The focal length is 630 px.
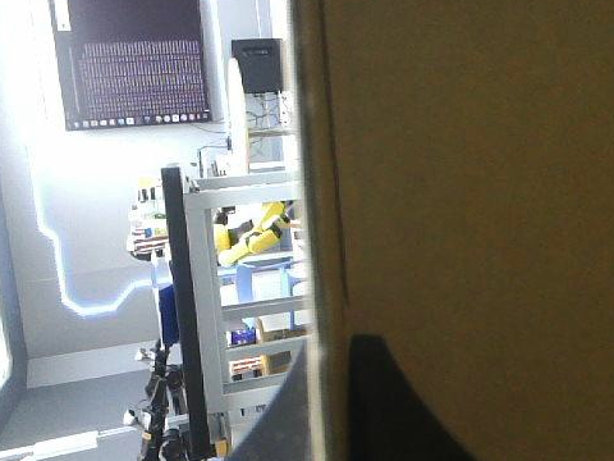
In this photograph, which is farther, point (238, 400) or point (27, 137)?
point (27, 137)

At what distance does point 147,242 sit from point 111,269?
259.0 cm

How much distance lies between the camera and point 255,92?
463.0 centimetres

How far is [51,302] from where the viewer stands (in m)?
5.055

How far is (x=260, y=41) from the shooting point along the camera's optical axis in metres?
4.574

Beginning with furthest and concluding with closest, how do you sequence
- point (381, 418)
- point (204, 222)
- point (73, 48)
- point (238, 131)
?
point (73, 48) → point (238, 131) → point (204, 222) → point (381, 418)

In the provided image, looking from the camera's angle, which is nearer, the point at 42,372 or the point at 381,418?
the point at 381,418

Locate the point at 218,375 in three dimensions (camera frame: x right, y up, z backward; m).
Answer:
(-0.263, -0.433, -1.914)

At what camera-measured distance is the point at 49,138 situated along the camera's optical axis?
477.0 cm

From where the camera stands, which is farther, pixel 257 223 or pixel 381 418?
pixel 257 223

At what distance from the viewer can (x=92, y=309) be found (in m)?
5.110

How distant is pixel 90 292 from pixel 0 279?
631mm

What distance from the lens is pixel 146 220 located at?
256.3 cm

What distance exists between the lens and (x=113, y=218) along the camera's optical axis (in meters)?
4.968

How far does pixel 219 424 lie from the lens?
202.9 cm

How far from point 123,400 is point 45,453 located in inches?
100.24

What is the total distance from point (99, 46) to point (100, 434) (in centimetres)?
320.5

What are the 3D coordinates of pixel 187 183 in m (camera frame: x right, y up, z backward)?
(-0.339, 0.133, -1.814)

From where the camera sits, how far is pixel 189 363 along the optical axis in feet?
6.076

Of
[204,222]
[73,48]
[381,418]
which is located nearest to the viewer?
[381,418]

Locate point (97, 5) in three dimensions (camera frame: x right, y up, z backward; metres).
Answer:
(-1.491, 1.611, -4.609)

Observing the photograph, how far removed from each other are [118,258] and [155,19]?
1.831 m

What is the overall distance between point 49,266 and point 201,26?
216.9 centimetres
